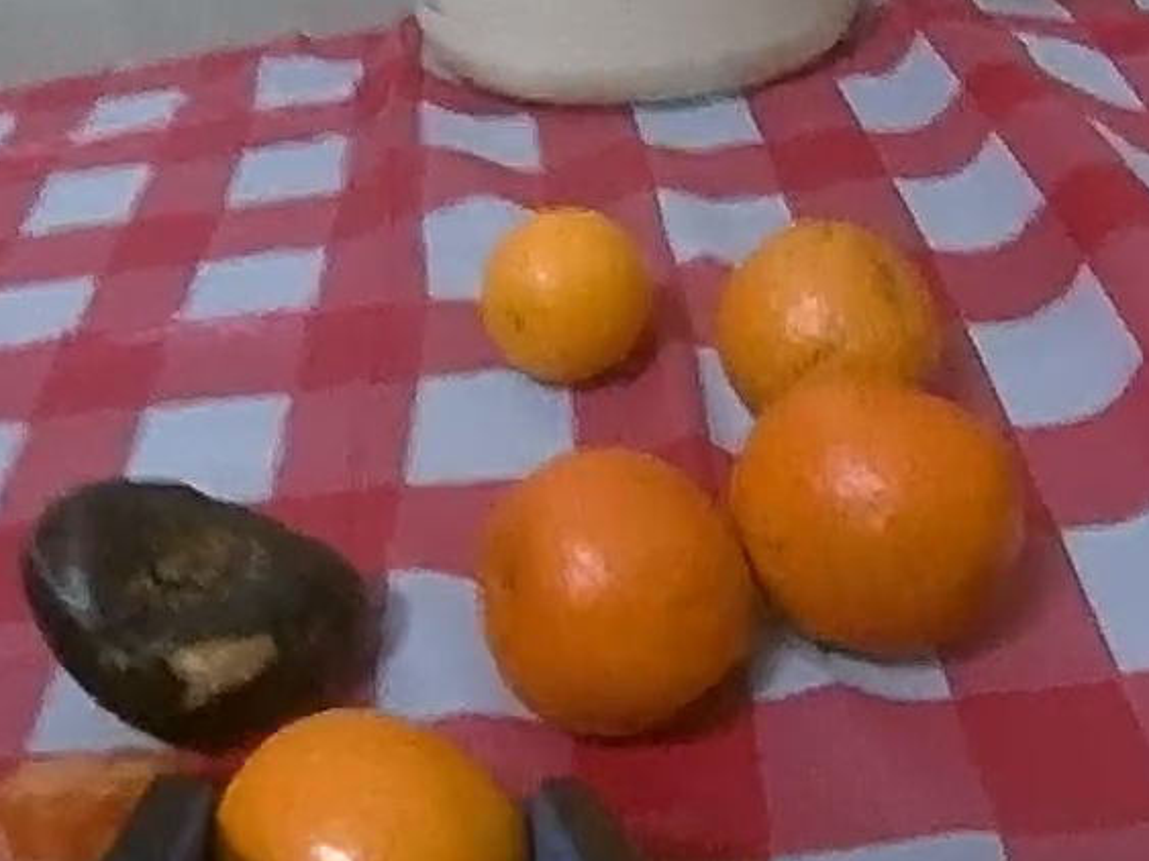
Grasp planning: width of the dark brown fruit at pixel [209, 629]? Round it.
My estimate is 5 cm.
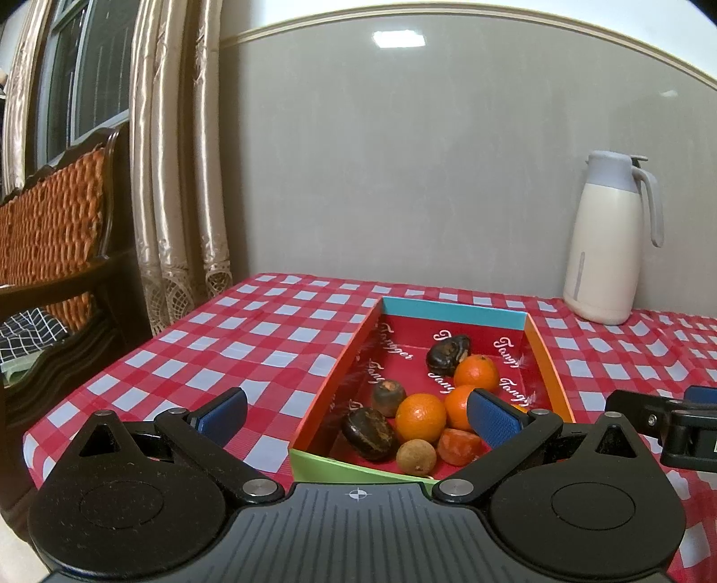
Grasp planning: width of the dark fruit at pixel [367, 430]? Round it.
My estimate is 3 cm.
